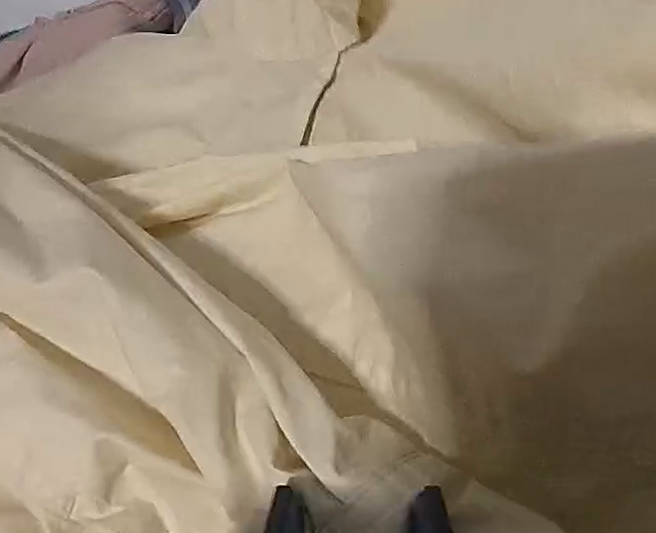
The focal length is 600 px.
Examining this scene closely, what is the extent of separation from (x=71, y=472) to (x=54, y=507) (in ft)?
0.04

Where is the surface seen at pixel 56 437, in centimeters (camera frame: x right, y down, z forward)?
(-7.1, 4.2, 14.1)

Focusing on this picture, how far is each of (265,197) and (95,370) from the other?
0.07 metres

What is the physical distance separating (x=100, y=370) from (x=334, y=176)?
8.0 centimetres

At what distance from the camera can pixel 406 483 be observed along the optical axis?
11.1 cm

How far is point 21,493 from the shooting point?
144 millimetres

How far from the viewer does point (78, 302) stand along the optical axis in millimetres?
152

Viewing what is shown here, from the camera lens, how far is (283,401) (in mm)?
127

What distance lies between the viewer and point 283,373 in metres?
0.13

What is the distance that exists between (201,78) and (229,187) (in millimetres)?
100

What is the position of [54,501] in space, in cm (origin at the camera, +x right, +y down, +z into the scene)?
(-7.3, 5.9, 13.7)

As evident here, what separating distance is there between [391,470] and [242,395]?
3.9 cm

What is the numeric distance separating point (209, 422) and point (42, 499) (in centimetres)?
5.7

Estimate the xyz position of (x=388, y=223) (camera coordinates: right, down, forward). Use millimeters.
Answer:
(15, -11, 148)

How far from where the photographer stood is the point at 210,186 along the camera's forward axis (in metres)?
0.19

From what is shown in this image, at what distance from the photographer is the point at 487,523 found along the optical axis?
3.96 inches

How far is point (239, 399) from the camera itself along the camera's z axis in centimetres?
13.4

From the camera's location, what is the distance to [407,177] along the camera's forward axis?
14.6cm
